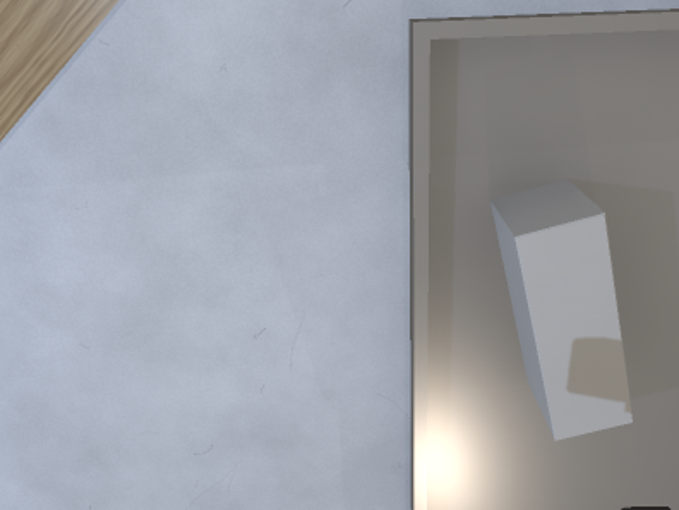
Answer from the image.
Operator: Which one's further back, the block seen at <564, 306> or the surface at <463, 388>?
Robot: The surface at <463, 388>.
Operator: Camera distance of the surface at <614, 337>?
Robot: 214 mm.
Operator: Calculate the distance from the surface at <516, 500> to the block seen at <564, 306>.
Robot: 122 mm.
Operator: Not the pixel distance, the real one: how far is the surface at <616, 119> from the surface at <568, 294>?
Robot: 65 mm.
